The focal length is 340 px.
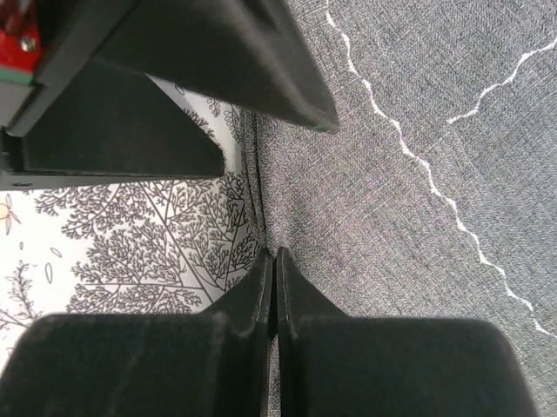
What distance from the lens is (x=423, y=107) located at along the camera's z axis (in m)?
0.160

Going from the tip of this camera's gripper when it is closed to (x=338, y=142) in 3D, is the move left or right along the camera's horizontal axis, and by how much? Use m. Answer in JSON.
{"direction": "right", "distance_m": 0.029}

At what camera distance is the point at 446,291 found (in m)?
0.173

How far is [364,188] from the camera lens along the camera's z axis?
16.3 centimetres

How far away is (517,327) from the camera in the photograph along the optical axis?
0.591ft

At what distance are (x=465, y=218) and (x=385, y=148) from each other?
5.5 cm

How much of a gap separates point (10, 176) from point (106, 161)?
2.7 cm

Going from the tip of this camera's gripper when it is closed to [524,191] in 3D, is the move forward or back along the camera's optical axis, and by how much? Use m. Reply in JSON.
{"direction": "forward", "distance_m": 0.022}

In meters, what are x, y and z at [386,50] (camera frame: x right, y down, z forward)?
(0.050, -0.075, 0.158)

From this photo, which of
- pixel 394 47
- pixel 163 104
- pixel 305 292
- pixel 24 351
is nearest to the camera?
pixel 24 351

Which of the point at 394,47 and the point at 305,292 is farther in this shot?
the point at 394,47

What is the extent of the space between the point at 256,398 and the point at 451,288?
0.469ft

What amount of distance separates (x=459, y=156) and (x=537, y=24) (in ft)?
0.222

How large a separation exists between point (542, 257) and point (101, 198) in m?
0.221

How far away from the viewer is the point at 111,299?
0.154 metres

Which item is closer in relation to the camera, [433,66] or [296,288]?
[296,288]

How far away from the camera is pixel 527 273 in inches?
7.00

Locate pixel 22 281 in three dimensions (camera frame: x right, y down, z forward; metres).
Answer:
(-0.113, 0.030, 0.148)

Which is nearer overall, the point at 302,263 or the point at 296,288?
the point at 296,288

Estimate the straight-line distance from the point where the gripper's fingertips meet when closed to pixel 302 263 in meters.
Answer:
0.020

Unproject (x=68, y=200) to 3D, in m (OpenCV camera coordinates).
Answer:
(-0.092, -0.005, 0.149)

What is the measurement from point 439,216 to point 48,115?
0.166 metres

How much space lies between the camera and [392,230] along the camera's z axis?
16.7 centimetres

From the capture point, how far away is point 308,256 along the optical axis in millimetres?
163

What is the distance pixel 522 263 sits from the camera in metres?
0.177

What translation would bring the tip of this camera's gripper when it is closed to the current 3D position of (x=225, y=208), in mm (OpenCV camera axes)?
(-23, -21, 9)

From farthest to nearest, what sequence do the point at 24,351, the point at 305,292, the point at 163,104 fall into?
1. the point at 163,104
2. the point at 305,292
3. the point at 24,351
